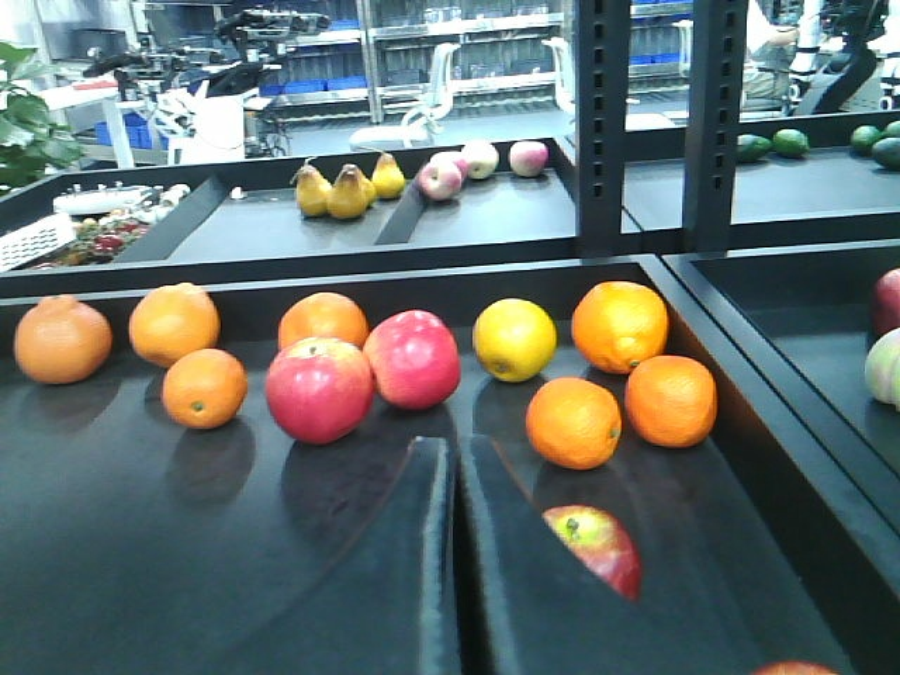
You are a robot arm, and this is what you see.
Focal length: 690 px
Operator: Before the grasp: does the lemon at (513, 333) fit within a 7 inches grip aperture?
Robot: Yes.
